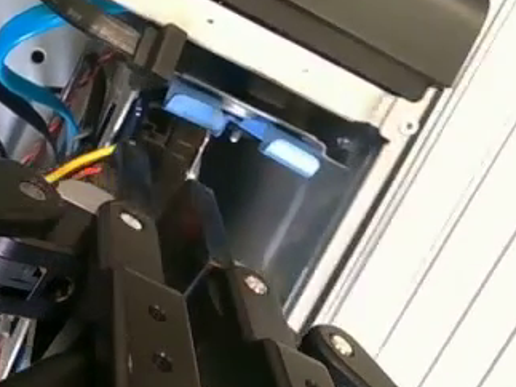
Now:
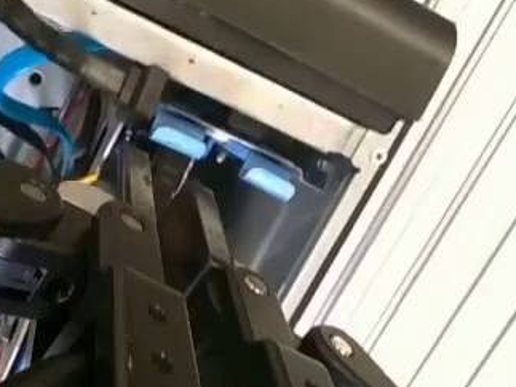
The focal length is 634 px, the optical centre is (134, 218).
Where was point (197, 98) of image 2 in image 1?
[216, 62]
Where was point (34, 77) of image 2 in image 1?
[36, 55]
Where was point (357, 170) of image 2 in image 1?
[385, 141]
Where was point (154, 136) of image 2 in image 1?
[168, 107]
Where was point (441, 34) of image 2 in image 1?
out of view
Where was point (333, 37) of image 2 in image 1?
out of view
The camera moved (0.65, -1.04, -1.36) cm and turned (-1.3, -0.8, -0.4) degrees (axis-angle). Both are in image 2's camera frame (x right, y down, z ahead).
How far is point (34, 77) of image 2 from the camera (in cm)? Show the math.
In image 1: (36, 55)
Lens distortion: small
Corrected for the turn = (36, 55) rotated by (1.3, 0.8, 0.4) degrees = (46, 39)
Parallax in y = 39 - 77 = -38 px
Pixels from centre = 39 - 218 = -179 px
Depth = (focal length * move down - pixels from centre * move ahead) / parallax = (634 * (-1.04) - (-179) * (-1.36)) / (-38) = (-659.36 - 243.44) / (-38) = -902.8 / (-38) = 23.8 cm
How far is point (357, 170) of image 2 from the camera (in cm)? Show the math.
In image 1: (385, 141)
Lens distortion: small
Corrected for the turn = (385, 141) rotated by (1.3, 0.8, 0.4) degrees = (397, 128)
Parallax in y = 128 - 170 = -42 px
Pixels from centre = 128 - 218 = -90 px
Depth = (focal length * move down - pixels from centre * move ahead) / parallax = (634 * (-1.04) - (-90) * (-1.36)) / (-42) = (-659.36 - 122.4) / (-42) = -781.76 / (-42) = 18.6 cm
